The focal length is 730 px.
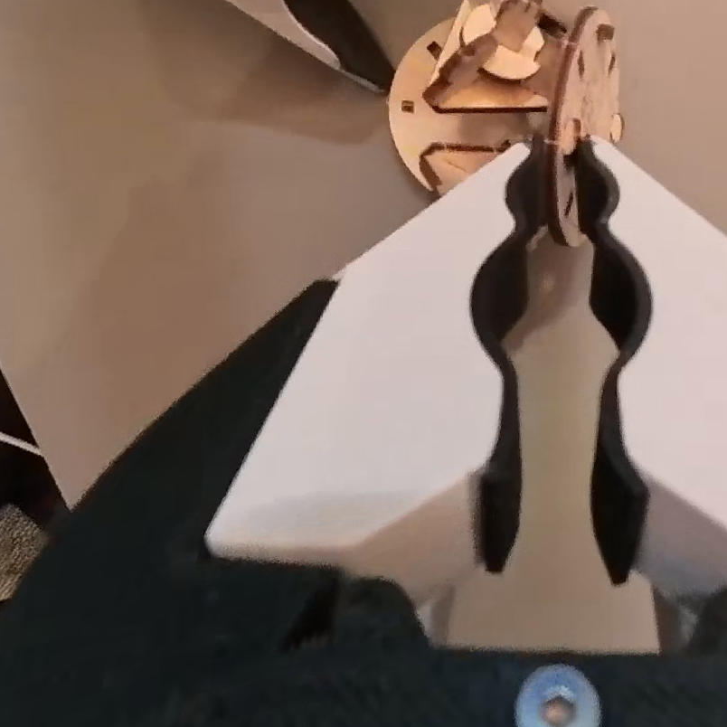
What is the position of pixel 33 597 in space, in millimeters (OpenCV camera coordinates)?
(-25, 17, 75)

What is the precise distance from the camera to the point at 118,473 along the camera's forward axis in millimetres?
83

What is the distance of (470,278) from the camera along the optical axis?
94 millimetres

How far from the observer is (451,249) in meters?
0.100

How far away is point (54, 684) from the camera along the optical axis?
69 mm

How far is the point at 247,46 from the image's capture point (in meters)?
0.197

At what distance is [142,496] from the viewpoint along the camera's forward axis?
0.080 metres

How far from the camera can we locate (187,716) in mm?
61

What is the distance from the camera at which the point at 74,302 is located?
9.50 inches

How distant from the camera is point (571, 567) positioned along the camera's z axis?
9.87 inches
